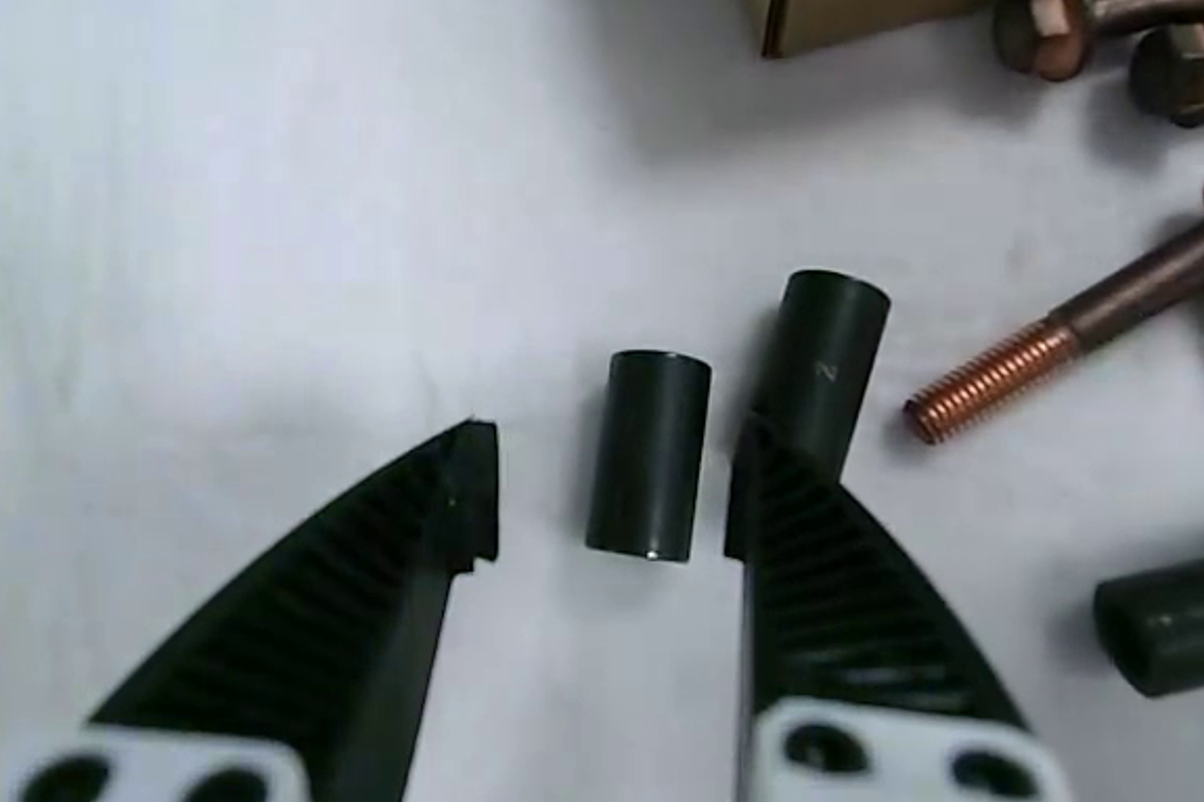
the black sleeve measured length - 33 mm
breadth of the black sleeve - 16 mm
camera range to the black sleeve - 154 mm
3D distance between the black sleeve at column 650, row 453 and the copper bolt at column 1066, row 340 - 71 mm
